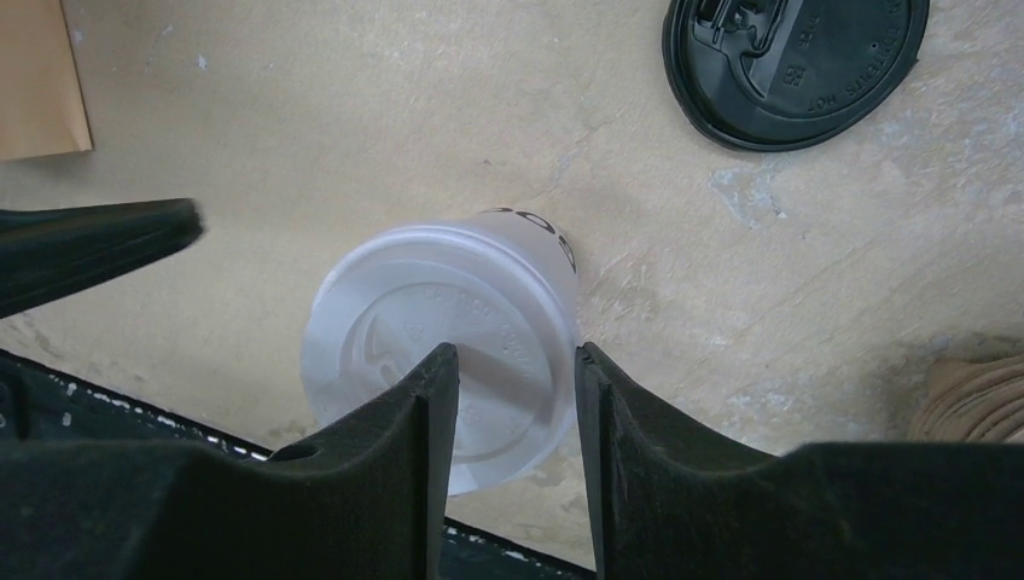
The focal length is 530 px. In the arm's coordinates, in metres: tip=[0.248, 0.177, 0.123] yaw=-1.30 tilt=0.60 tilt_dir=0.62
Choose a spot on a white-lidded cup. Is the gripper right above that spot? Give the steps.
White-lidded cup: pixel (467, 283)
Going straight down, the gripper lands at: (516, 352)
Offset right in the picture ≈ -0.013 m
Offset up in the picture ≈ 0.020 m
Picture right, in the arm's axes = (cos(yaw), sin(yaw)) = (cos(-1.30), sin(-1.30)) = (0.267, -0.964)
Picture up, in the arm's axes = (-sin(yaw), cos(yaw)) = (0.964, 0.267)
Move = offset right · picture right + offset up · picture up = -0.013 · (0.267, -0.964) + 0.020 · (0.964, 0.267) = (0.016, 0.018) m
Target = tip + move = (0.248, 0.177) + (0.016, 0.018) = (0.264, 0.195) m
Distance to move = √(0.016² + 0.018²) = 0.024 m
Lined up (within 0.02 m)? 0.024 ≥ 0.02, so no
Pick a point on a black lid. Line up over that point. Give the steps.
Black lid: pixel (784, 67)
Going straight down, the gripper lands at: (516, 352)
Offset right in the picture ≈ 0.079 m
Offset up in the picture ≈ 0.081 m
Picture right, in the arm's axes = (cos(yaw), sin(yaw)) = (cos(-1.30), sin(-1.30)) = (0.267, -0.964)
Picture up, in the arm's axes = (-sin(yaw), cos(yaw)) = (0.964, 0.267)
Move = offset right · picture right + offset up · picture up = 0.079 · (0.267, -0.964) + 0.081 · (0.964, 0.267) = (0.099, -0.055) m
Target = tip + move = (0.248, 0.177) + (0.099, -0.055) = (0.347, 0.122) m
Distance to move = √(0.099² + (-0.055)²) = 0.113 m
Lined up to begin with (within 0.02 m)? 0.113 ≥ 0.02, so no
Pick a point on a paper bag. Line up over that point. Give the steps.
Paper bag: pixel (44, 126)
Going straight down, the gripper lands at: (516, 352)
Offset right in the picture ≈ -0.265 m
Offset up in the picture ≈ 0.058 m
Picture right, in the arm's axes = (cos(yaw), sin(yaw)) = (cos(-1.30), sin(-1.30)) = (0.267, -0.964)
Picture up, in the arm's axes = (-sin(yaw), cos(yaw)) = (0.964, 0.267)
Move = offset right · picture right + offset up · picture up = -0.265 · (0.267, -0.964) + 0.058 · (0.964, 0.267) = (-0.015, 0.271) m
Target = tip + move = (0.248, 0.177) + (-0.015, 0.271) = (0.233, 0.448) m
Distance to move = √((-0.015)² + 0.271²) = 0.271 m
Lined up to begin with (within 0.02 m)? 0.271 ≥ 0.02, so no
